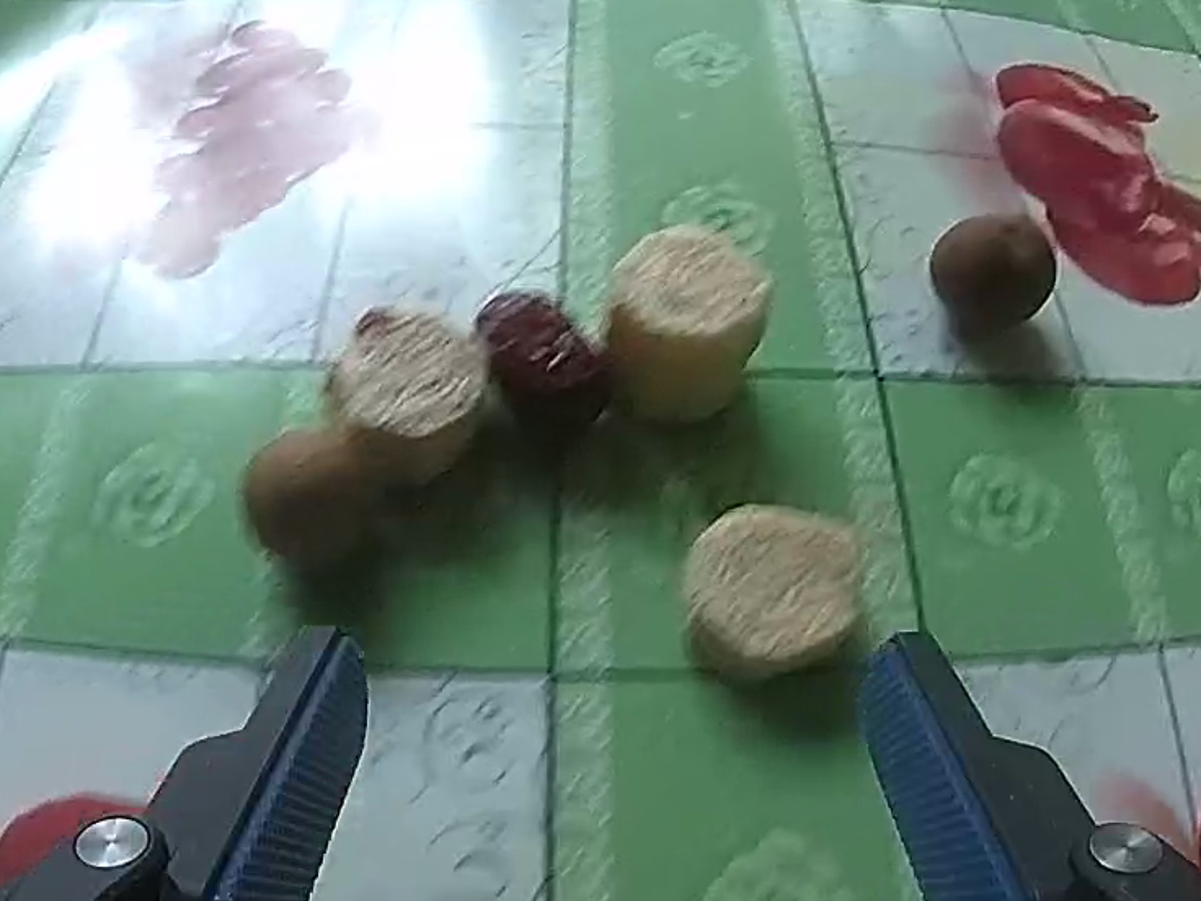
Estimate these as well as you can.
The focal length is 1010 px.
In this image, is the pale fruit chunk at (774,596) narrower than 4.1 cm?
Yes.
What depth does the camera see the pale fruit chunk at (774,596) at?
About 5.8 in from the camera.
